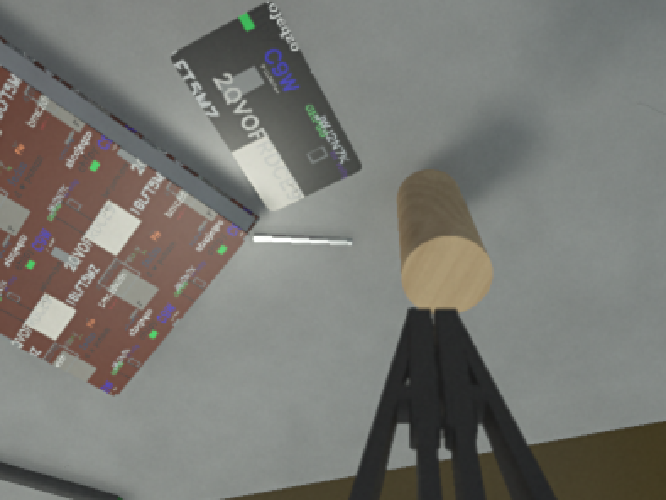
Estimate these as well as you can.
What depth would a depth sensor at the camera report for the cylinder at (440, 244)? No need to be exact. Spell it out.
one hundred fifty-two millimetres
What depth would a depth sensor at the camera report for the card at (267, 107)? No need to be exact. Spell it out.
two hundred nine millimetres
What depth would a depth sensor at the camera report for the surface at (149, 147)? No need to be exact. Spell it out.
two hundred twenty-three millimetres
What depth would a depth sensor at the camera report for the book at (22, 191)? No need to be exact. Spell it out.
two hundred twenty-two millimetres
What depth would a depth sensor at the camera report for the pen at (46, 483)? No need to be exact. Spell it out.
three hundred forty-three millimetres
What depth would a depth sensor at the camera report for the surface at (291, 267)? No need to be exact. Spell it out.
two hundred fifty-two millimetres
